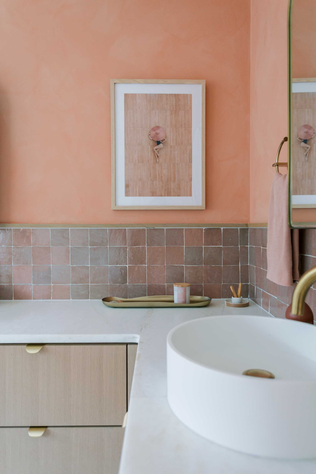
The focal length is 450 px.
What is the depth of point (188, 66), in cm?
248.4
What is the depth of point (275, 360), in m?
1.53
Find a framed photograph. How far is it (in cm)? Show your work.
Position in the image: (158, 143)
Opposite edges: (156, 80), (159, 208)
Apparent span = sqrt((159 - 156)^2 + (208 - 80)^2) = 128 px
Actual span: about 69.8 cm
Depth = focal length * actual span / apparent span = 450 * 69.8 / 128 = 245.4 cm
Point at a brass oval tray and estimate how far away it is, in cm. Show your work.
Position in the image: (155, 302)
Opposite edges: (102, 301), (210, 302)
Apparent span = sqrt((210 - 102)^2 + (302 - 301)^2) = 108 px
Actual span: about 55.2 cm
Depth = focal length * actual span / apparent span = 450 * 55.2 / 108 = 230.0 cm
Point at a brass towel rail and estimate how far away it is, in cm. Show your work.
Position in the image: (278, 155)
Opposite edges: (276, 172), (284, 136)
Apparent span = sqrt((284 - 276)^2 + (172 - 136)^2) = 37 px
Actual span: about 15.3 cm
Depth = focal length * actual span / apparent span = 450 * 15.3 / 37 = 186.1 cm
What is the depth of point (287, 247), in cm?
180.7
